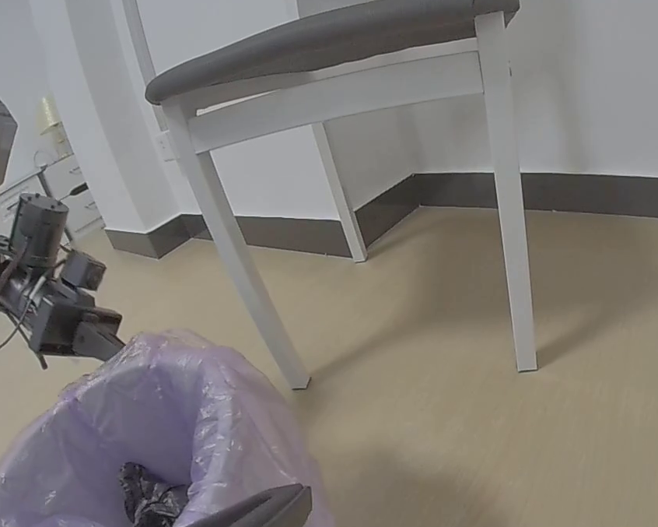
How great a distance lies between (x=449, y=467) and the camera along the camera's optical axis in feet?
1.294

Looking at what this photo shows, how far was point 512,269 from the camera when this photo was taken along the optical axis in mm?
409

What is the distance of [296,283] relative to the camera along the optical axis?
35.69 inches

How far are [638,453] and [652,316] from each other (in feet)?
0.793

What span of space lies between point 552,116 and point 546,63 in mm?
113

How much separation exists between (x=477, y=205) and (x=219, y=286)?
0.665 metres

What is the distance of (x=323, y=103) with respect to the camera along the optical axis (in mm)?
385

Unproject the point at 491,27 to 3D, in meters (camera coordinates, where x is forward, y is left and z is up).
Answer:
(0.297, -0.122, 0.204)

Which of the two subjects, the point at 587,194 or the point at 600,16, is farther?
the point at 587,194

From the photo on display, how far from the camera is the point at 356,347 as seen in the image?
0.643 m

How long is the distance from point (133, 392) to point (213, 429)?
0.142 meters

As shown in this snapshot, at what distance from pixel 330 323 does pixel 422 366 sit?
222mm

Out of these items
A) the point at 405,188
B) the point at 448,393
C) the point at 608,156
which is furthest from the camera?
the point at 405,188

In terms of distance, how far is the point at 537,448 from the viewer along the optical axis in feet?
1.193

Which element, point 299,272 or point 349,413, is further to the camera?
point 299,272

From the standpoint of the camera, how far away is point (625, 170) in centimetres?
66.3

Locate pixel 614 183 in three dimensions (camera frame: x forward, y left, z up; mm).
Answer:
(688, -579, 183)

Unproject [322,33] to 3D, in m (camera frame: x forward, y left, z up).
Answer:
(0.332, 0.017, 0.193)

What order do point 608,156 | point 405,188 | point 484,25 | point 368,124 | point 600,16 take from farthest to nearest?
point 405,188, point 368,124, point 608,156, point 600,16, point 484,25

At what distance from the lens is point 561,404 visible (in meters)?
0.396

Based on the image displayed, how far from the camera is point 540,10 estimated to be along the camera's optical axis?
0.642 m

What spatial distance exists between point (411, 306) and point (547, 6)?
637 millimetres

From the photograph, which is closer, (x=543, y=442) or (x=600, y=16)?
(x=543, y=442)
